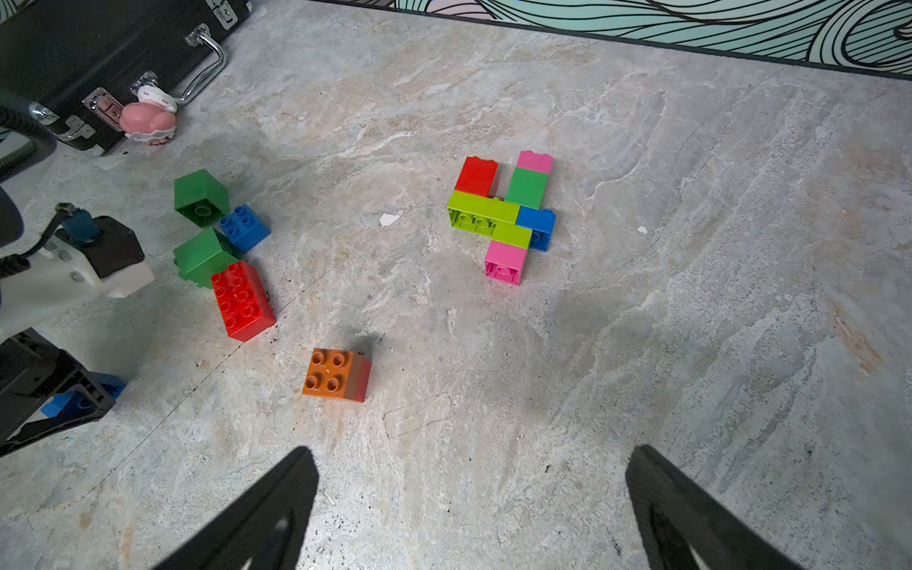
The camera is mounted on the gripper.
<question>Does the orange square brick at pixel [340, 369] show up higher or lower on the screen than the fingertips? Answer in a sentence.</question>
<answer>The orange square brick at pixel [340, 369] is higher in the image.</answer>
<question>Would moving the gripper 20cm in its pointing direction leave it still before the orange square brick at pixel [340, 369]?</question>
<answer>no</answer>
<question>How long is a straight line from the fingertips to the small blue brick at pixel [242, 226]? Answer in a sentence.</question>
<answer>The distance separating the small blue brick at pixel [242, 226] from the fingertips is 33cm.</answer>
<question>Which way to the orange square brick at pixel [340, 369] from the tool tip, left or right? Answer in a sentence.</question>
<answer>From the hand's current position, the orange square brick at pixel [340, 369] is to the left.</answer>
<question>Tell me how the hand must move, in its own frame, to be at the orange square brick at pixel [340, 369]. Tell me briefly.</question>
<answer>Move 9cm left, 7cm down and 12cm forward.</answer>
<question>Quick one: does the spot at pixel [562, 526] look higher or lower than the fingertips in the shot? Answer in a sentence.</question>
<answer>The spot at pixel [562, 526] is lower in the shot.</answer>
